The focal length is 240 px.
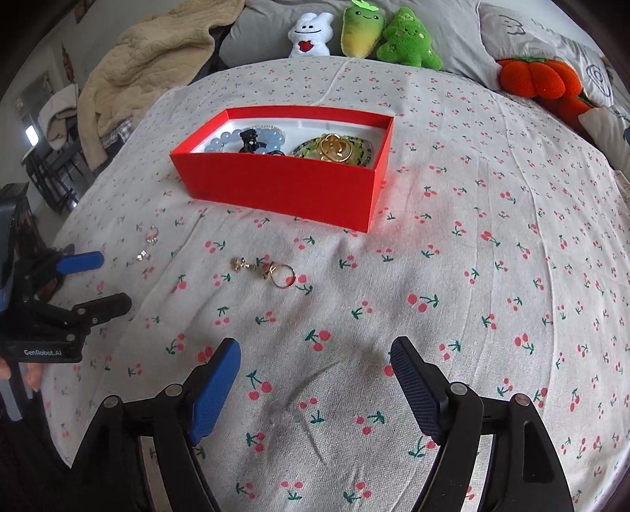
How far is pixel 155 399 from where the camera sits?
2.48 inches

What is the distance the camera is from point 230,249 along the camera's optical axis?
6.84 inches

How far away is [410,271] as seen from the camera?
5.77 inches

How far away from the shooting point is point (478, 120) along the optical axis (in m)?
0.251

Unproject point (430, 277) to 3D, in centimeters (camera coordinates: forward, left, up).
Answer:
(14.2, -7.2, -0.1)

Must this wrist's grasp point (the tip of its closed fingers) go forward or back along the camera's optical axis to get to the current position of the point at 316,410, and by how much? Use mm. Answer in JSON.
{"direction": "back", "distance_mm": 21}

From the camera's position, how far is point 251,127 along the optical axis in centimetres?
20.6

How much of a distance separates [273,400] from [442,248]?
0.145 m

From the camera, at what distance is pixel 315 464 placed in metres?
0.092

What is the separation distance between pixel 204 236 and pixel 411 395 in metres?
0.182

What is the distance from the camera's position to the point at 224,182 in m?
0.178

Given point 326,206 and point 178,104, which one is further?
point 178,104

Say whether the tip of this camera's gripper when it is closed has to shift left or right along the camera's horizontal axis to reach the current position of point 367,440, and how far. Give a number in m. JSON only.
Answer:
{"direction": "right", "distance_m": 0.024}

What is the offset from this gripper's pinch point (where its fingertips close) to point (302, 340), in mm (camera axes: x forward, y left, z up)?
(3, 9, 1)

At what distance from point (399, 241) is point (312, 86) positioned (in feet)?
1.149

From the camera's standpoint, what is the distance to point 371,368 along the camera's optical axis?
0.120 metres

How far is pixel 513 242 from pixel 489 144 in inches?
7.34

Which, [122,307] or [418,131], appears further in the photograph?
[418,131]

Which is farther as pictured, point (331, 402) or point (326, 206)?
point (326, 206)

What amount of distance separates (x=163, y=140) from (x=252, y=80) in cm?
21.4

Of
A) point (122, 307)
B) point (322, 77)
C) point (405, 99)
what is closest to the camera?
point (122, 307)

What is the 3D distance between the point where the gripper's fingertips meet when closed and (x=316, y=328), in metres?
0.010

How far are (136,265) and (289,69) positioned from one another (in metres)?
0.448

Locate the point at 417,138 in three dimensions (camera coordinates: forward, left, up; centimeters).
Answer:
(21.9, -11.1, 15.2)

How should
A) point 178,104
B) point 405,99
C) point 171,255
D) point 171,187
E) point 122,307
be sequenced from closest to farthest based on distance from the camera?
point 122,307 → point 171,255 → point 171,187 → point 405,99 → point 178,104

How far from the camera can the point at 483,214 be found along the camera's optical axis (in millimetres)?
168

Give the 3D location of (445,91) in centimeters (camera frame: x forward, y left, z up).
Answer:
(26.9, -21.3, 30.5)
